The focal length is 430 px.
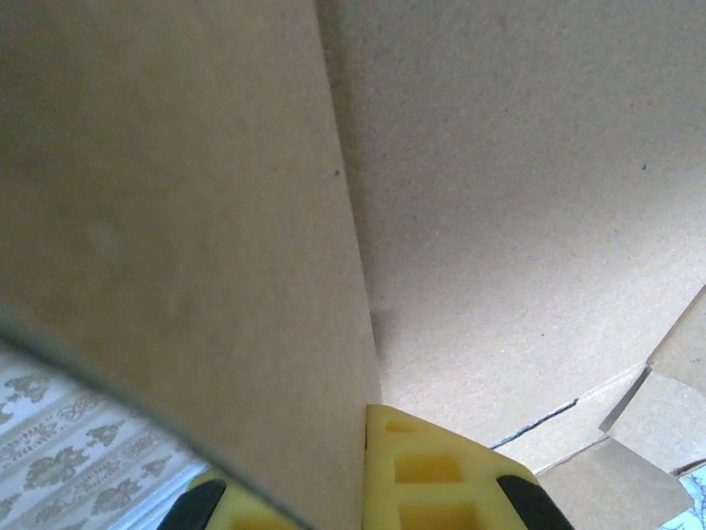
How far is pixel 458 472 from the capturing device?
67 millimetres

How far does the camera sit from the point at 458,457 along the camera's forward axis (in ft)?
0.228

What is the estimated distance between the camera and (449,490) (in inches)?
2.37

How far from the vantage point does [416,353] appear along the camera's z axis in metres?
0.127

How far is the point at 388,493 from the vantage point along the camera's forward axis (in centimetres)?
6.0

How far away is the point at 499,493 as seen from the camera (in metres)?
0.059

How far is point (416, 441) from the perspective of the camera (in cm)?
7.4

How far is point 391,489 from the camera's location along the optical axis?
61 millimetres

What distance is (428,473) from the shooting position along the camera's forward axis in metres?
0.073
